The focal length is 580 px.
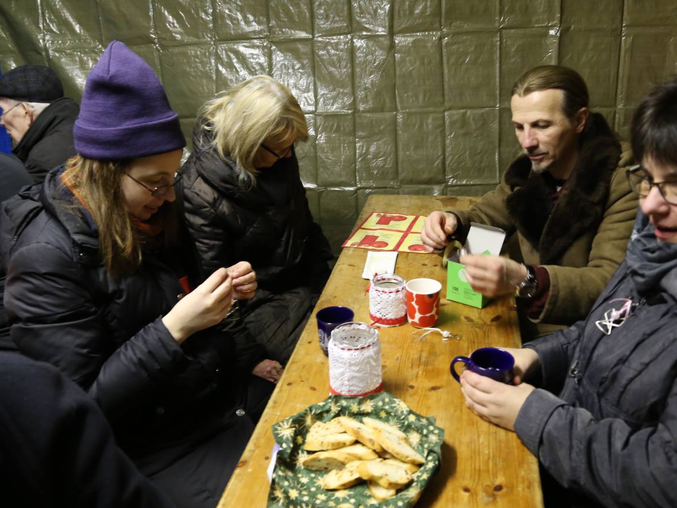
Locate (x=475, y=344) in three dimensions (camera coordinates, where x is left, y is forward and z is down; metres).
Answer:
(-0.36, 1.49, 0.24)

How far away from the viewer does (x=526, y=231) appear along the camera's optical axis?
2104 millimetres

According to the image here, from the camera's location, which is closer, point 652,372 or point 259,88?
point 652,372

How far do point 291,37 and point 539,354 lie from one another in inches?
100

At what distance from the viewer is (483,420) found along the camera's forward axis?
3.92 feet

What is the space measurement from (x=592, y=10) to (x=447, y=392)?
255 centimetres

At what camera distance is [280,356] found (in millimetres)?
2206

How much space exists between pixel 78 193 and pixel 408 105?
219cm

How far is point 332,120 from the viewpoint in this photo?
3.42 metres

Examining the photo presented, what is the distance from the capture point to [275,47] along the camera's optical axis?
133 inches

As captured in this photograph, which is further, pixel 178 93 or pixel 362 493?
pixel 178 93

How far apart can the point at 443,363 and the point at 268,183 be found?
48.1 inches

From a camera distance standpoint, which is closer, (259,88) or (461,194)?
(259,88)

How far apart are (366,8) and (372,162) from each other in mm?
847

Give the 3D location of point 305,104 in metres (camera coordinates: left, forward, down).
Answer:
(0.19, 3.42, -0.88)

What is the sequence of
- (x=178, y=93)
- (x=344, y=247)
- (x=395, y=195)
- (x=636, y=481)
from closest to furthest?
(x=636, y=481), (x=344, y=247), (x=395, y=195), (x=178, y=93)

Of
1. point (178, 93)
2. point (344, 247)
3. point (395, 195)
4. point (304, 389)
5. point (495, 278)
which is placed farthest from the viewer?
point (178, 93)

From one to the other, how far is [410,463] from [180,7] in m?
3.15

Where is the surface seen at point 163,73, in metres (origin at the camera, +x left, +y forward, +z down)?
(1.05, 3.52, -1.08)

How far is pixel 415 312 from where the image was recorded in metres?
1.55

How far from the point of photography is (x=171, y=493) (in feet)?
4.99

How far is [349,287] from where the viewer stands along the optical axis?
72.8 inches

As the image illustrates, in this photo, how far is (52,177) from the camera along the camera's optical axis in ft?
5.25
